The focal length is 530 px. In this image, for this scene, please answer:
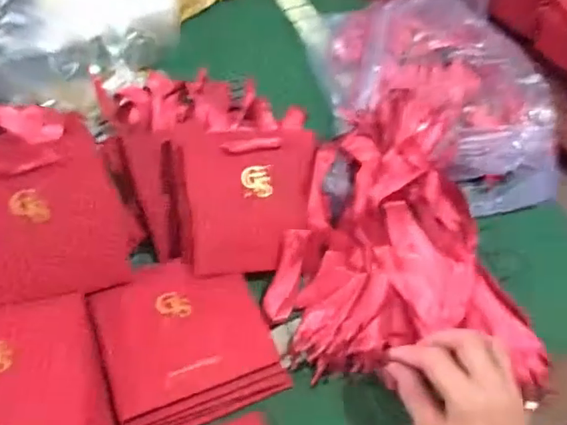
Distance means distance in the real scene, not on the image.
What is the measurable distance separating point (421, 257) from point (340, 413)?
16.1 cm

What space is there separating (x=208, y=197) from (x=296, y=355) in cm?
17.4

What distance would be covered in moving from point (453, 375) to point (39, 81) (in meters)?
0.56

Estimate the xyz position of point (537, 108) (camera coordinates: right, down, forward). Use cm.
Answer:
(26.7, -10.9, 58.6)

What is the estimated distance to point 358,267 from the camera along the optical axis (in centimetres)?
51.3

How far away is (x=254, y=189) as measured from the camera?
530mm

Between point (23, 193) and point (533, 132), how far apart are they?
19.05 inches

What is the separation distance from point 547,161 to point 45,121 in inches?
19.10

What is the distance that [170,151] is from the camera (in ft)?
1.76

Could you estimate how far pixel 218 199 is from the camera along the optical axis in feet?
1.71

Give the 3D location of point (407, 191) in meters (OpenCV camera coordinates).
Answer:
(0.118, -0.020, 0.522)

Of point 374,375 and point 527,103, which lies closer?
point 374,375

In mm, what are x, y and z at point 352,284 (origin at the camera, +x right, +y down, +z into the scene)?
(64, 69, 504)

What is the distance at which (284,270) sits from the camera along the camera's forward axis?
507 millimetres

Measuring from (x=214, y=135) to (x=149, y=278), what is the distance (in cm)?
15.6

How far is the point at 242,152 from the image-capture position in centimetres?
53.5

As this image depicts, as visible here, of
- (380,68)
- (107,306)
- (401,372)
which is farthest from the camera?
(380,68)

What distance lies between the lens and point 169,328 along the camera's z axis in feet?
1.53

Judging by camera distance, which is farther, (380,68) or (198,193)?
(380,68)

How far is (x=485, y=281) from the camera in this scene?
0.50m

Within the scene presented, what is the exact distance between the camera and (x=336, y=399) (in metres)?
0.45

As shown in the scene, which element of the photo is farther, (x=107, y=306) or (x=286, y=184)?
(x=286, y=184)

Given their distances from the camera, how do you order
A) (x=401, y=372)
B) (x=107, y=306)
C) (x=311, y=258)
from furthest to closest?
(x=311, y=258)
(x=107, y=306)
(x=401, y=372)
